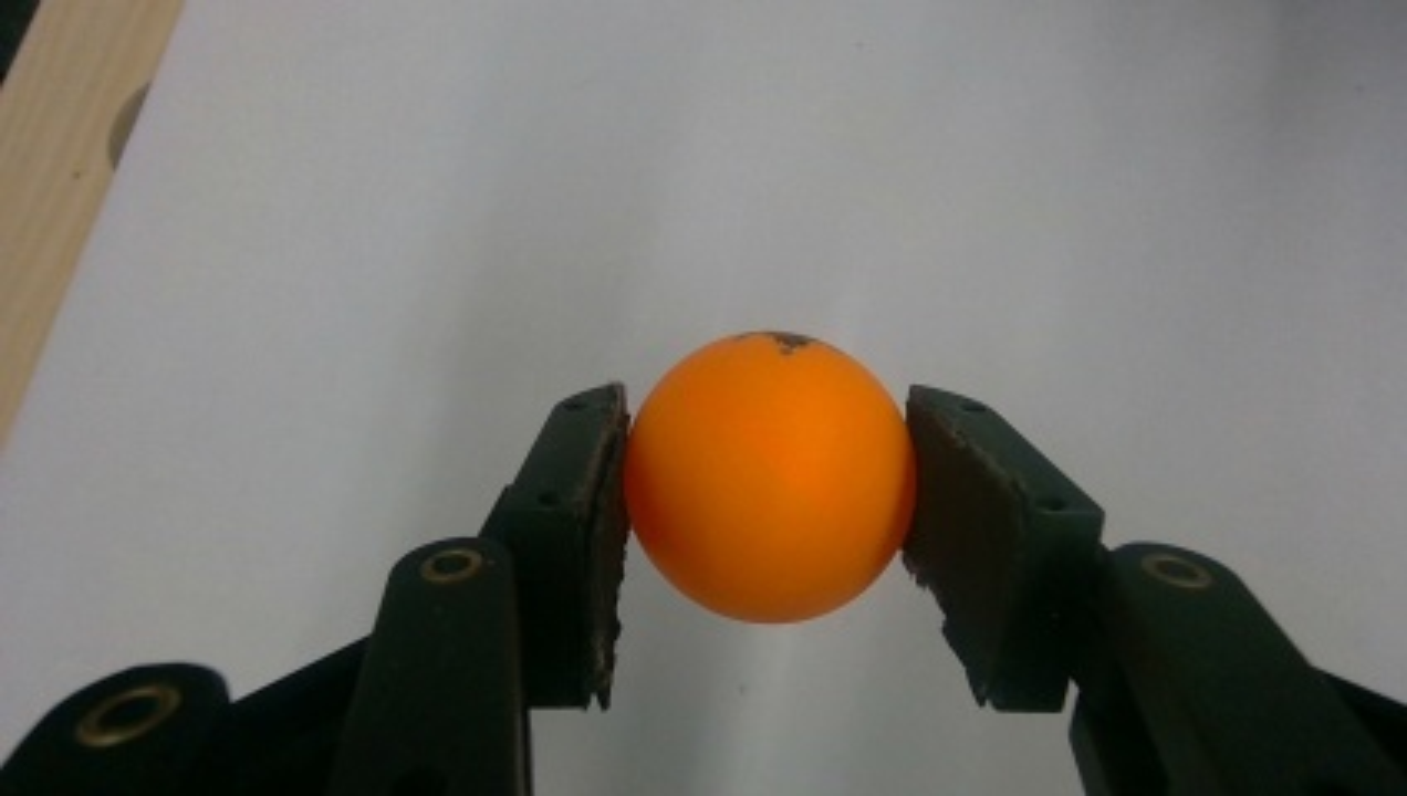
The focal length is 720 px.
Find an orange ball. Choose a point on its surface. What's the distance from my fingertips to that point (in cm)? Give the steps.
Where the fingertips would meet: pixel (764, 446), depth ≈ 11.4 cm
Orange ball: pixel (768, 452), depth ≈ 7.7 cm
Forward = object depth - fingertip depth = 7.7 - 11.4 = -3.7 cm
Right of the fingertips ≈ -0.3 cm
Down from the fingertips ≈ -0.2 cm
Distance = √(forward² + right² + down²) = √((-3.7)² + (-0.3)² + (-0.2)²) = 3.7 cm
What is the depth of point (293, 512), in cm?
21.8
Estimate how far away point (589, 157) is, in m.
0.229
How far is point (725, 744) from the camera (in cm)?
18.5
